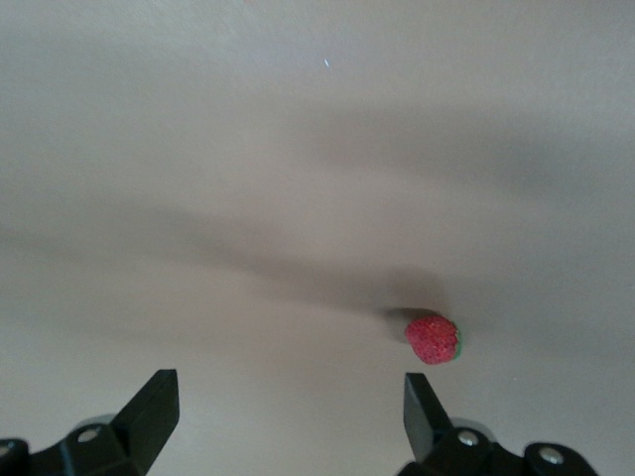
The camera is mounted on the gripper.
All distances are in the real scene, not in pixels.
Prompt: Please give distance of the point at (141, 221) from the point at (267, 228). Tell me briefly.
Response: My estimate is 8.6 cm.

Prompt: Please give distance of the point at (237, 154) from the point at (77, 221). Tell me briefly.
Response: My estimate is 12.6 cm.

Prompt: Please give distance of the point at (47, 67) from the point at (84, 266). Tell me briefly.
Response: My estimate is 13.2 cm.

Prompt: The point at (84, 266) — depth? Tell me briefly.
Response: 27.6 cm, roughly.

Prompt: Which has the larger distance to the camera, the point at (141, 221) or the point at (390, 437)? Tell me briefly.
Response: The point at (390, 437).

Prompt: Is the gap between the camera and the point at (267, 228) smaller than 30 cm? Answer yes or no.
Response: yes

